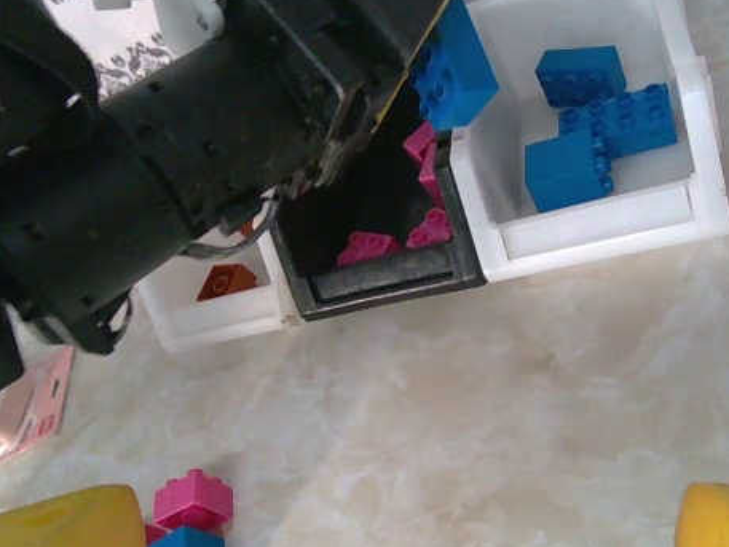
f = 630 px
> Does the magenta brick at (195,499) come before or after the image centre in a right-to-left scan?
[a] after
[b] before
[a]
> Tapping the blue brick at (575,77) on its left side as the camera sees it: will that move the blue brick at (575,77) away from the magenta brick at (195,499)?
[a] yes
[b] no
[a]
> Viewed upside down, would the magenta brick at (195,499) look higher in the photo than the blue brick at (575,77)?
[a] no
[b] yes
[b]
